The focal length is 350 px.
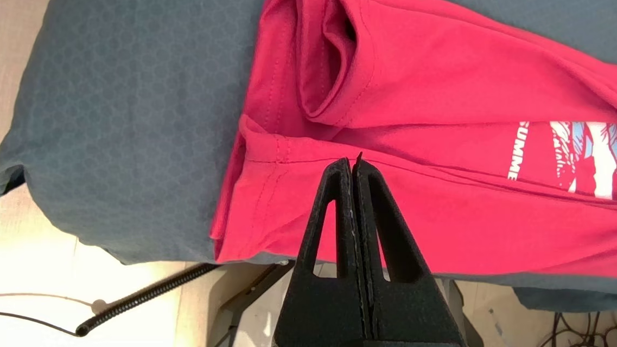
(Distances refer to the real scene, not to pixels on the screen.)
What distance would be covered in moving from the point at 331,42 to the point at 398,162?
0.083m

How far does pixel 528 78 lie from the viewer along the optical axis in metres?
0.251

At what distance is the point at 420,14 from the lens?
212 mm

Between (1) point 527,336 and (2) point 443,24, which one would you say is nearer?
(2) point 443,24

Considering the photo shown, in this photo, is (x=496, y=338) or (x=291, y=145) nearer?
(x=291, y=145)

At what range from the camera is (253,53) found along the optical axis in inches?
7.91

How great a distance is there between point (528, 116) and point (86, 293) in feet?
2.488

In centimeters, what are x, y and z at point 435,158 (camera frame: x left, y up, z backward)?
(-8.8, 1.1, -24.2)

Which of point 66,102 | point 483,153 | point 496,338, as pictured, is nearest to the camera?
point 66,102

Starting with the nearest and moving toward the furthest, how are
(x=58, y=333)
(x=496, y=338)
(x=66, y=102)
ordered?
(x=66, y=102)
(x=58, y=333)
(x=496, y=338)

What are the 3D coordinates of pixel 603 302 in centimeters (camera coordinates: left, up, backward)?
(-41.8, -18.2, -47.7)

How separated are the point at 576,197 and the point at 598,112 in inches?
2.87

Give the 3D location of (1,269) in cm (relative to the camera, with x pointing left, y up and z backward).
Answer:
(53.2, -16.8, -62.2)

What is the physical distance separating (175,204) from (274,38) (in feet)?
0.373

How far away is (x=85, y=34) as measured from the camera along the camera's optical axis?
7.67 inches

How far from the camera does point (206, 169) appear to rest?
8.24 inches

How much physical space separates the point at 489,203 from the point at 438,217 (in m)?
0.040

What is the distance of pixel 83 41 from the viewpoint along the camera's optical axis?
195mm

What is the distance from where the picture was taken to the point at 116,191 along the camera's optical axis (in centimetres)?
20.9

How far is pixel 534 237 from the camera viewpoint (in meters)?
0.280

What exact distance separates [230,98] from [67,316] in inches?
26.80

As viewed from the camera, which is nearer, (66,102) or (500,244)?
(66,102)

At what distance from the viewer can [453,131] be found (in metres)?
0.243
